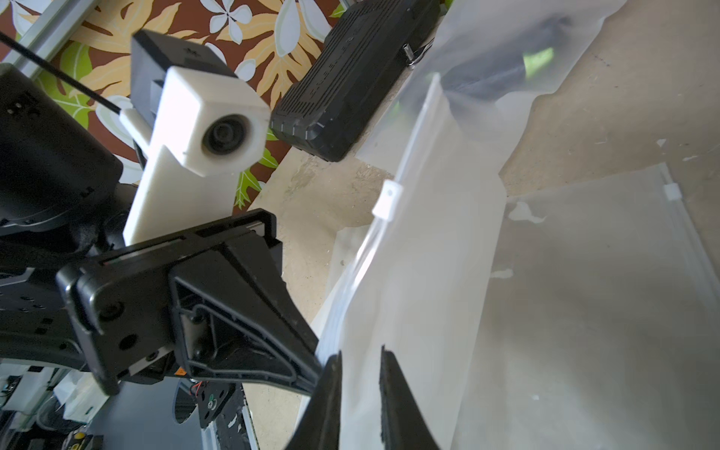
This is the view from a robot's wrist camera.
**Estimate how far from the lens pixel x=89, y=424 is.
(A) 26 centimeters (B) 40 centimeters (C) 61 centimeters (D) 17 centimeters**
(C)

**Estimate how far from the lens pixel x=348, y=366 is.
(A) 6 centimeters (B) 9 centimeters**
(B)

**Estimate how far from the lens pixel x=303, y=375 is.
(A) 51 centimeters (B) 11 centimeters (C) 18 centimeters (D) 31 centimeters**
(B)

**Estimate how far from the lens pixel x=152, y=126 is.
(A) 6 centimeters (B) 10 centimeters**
(B)

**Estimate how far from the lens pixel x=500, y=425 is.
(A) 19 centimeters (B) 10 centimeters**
(A)

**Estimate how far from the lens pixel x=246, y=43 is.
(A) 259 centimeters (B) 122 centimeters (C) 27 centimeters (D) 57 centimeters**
(D)

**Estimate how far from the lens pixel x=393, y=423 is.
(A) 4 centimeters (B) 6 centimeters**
(B)

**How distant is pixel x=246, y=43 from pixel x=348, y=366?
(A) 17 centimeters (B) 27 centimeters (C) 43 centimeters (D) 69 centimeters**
(D)

